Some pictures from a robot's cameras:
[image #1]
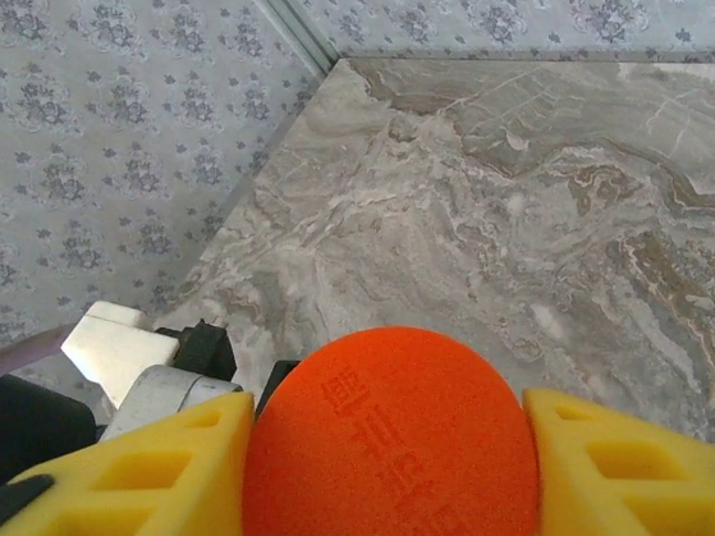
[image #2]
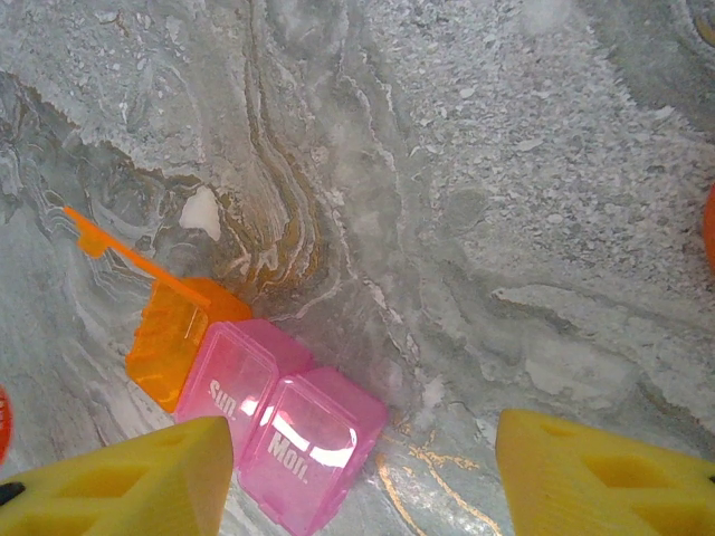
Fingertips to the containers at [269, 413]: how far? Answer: Roughly 3.8 cm.
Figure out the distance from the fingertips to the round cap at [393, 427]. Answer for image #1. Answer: Roughly 1.4 cm.
